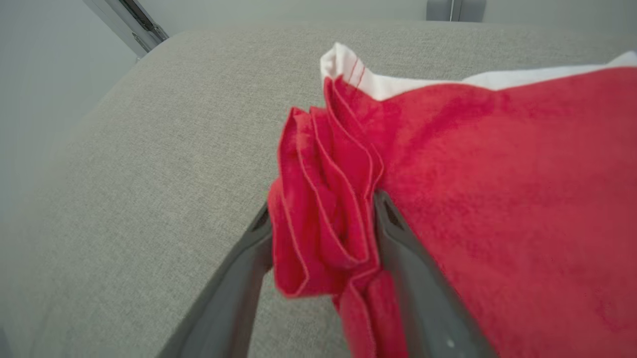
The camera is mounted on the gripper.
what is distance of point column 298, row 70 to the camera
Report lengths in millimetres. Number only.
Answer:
283
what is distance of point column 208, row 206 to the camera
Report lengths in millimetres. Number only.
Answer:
212
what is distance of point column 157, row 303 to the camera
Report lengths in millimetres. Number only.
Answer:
183
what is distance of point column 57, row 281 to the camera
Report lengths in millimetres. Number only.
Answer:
232
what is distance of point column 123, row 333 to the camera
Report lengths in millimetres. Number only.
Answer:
181
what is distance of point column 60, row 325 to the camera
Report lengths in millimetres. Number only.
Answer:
208
